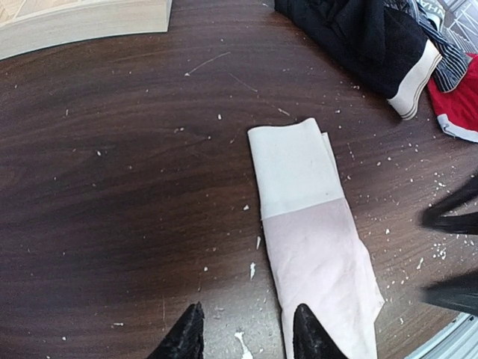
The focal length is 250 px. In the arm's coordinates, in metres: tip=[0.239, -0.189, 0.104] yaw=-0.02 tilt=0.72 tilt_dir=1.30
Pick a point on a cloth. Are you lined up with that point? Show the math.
Cloth: pixel (321, 265)
Spot straight below the gripper: (223, 284)
Offset right in the image ≈ 0.078 m
Offset up in the image ≈ 0.014 m
Image right, in the arm's axes = (cos(yaw), sin(yaw)) = (cos(-0.02), sin(-0.02)) = (1.000, -0.020)
Image up, in the arm's axes = (-sin(yaw), cos(yaw)) = (0.020, 1.000)
Move = offset right × image right + offset up × image up = 0.078 × (1.000, -0.020) + 0.014 × (0.020, 1.000) = (0.078, 0.012) m
Target = tip + move = (0.239, -0.189) + (0.078, 0.012) = (0.317, -0.177) m
Length of the move = √(0.078² + 0.012²) = 0.079 m
Lined up (within 0.02 m)? 0.079 ≥ 0.02, so no
